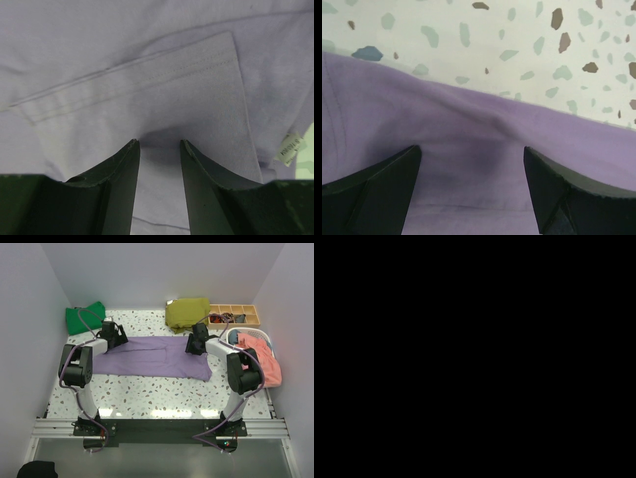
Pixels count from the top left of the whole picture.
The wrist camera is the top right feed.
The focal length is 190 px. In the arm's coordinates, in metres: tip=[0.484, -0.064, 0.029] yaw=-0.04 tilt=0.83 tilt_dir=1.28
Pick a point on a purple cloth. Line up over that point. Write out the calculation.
Purple cloth: pixel (469, 127)
Spot straight below the gripper: (467, 146)
Offset right in the image ~ 0.001 m
Offset up in the image ~ 0.016 m
Image right, in the arm's axes = (cos(yaw), sin(yaw)) = (cos(-0.04), sin(-0.04)) = (0.999, -0.040)
Image up, in the arm's axes = (-sin(yaw), cos(yaw)) = (0.040, 0.999)
Move = offset right * image right + offset up * image up = 0.001 * (0.999, -0.040) + 0.016 * (0.040, 0.999) = (0.002, 0.016) m
Goal = tip + move = (0.484, -0.064) + (0.002, 0.016) = (0.486, -0.048) m
Length of the move = sqrt(0.002**2 + 0.016**2) = 0.016 m
Lined up already (within 0.02 m)? 0.016 < 0.02, so yes
